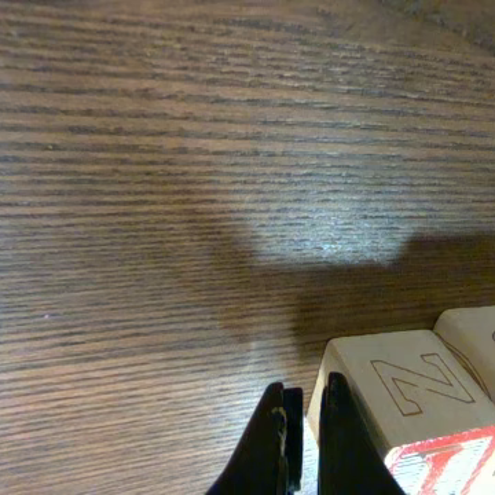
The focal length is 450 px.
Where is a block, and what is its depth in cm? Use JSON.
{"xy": [436, 424], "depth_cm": 8.7}
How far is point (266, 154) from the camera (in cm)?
7.7
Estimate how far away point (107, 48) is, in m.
0.06
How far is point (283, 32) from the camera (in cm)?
6.8
